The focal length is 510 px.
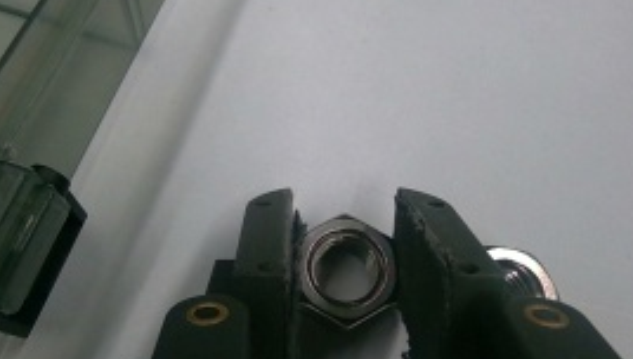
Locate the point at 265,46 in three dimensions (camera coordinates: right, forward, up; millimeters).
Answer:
(-13, 136, 35)

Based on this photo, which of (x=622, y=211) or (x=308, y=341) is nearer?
(x=308, y=341)

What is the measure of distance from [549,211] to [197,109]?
0.090 m

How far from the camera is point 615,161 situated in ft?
0.449

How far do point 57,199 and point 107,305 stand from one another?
29mm

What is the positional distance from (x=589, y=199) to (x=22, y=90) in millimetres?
128

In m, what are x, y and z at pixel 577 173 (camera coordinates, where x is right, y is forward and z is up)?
(0.067, 0.134, 0.001)

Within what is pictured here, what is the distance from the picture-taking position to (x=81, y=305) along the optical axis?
10.3 centimetres

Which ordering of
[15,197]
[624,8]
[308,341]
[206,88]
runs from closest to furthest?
1. [15,197]
2. [308,341]
3. [206,88]
4. [624,8]

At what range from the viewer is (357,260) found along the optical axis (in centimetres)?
10.6

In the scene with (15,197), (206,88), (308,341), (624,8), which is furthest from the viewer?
(624,8)

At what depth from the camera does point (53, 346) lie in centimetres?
10.0

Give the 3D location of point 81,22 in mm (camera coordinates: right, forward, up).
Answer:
(-43, 94, 29)

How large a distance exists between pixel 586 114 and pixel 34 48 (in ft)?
0.436

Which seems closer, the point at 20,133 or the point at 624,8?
the point at 20,133

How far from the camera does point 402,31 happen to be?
0.144 meters

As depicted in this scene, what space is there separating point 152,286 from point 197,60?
0.192 ft

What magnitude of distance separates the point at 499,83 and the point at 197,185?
8.5 cm

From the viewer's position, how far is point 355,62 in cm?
13.8

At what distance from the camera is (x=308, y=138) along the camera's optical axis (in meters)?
0.127

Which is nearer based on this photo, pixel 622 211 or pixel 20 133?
pixel 20 133

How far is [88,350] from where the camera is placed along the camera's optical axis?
100 mm

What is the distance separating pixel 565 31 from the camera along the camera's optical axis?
15.2 cm
